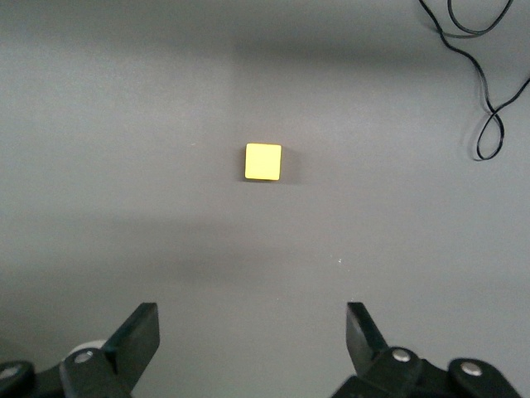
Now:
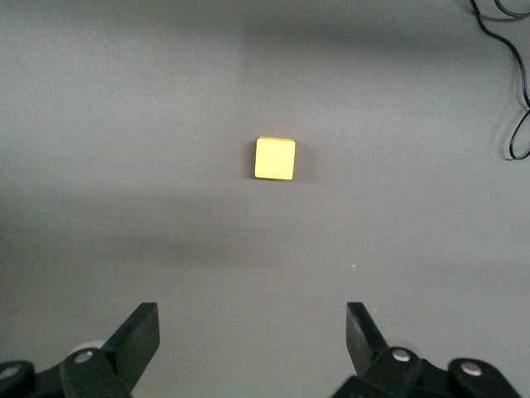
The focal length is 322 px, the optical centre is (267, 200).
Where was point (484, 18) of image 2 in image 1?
[446, 35]
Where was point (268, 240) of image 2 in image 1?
[260, 237]
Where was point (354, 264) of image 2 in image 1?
[340, 260]
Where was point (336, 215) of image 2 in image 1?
[322, 214]
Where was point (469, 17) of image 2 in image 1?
[433, 34]
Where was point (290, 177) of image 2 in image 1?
[277, 178]
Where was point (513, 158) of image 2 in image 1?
[481, 159]
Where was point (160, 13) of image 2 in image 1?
[161, 36]
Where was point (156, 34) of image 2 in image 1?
[157, 54]
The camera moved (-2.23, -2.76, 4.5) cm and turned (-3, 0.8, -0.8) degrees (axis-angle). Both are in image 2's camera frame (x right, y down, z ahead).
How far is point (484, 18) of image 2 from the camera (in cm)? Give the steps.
In image 1: (446, 35)
Lens distortion: small
Corrected for the turn = (446, 35) rotated by (3, -0.8, 0.8) degrees = (448, 17)
Shift in x = 448 - 484 = -36 px
Pixels from centre = 448 - 267 = 181 px
Depth = (focal length × move right - pixels from centre × move ahead) / shift = (322 × (-2.23) - 181 × 4.5) / (-36) = (-718.06 - 814.5) / (-36) = -1532.56 / (-36) = 42.6 cm
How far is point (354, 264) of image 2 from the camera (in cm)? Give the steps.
In image 1: (340, 260)
Lens distortion: small
Corrected for the turn = (340, 260) rotated by (3, -0.8, 0.8) degrees = (334, 244)
Shift in x = 334 - 354 = -20 px
Pixels from centre = 334 - 267 = 67 px
Depth = (focal length × move right - pixels from centre × move ahead) / shift = (322 × (-2.23) - 67 × 4.5) / (-20) = (-718.06 - 301.5) / (-20) = -1019.56 / (-20) = 51.0 cm
